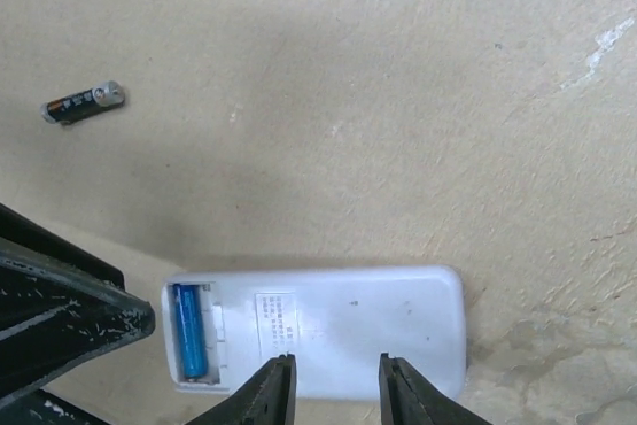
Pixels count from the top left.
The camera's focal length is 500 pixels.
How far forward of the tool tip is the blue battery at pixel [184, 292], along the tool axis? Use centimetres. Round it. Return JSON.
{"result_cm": 6}
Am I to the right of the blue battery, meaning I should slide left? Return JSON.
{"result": true}
